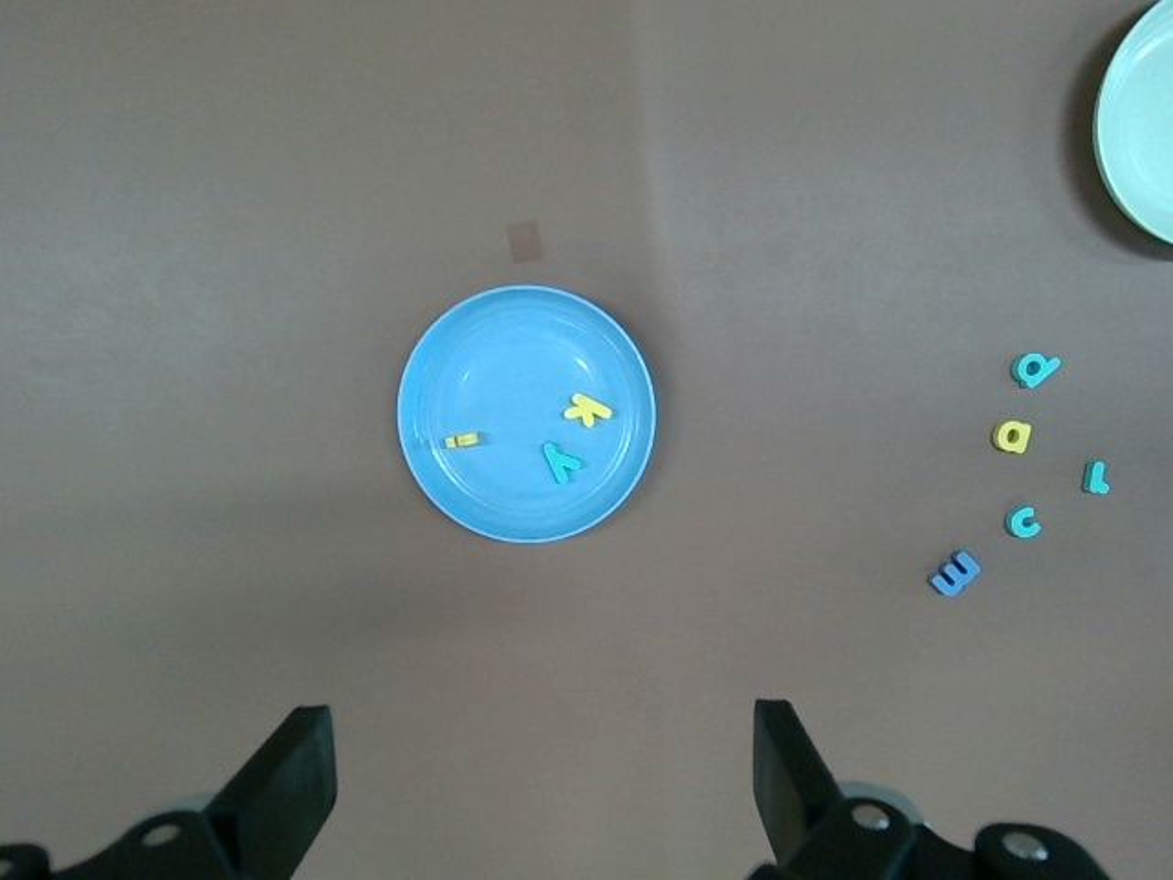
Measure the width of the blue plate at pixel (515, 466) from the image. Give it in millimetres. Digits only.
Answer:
196
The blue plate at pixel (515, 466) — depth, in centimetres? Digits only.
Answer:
56.7
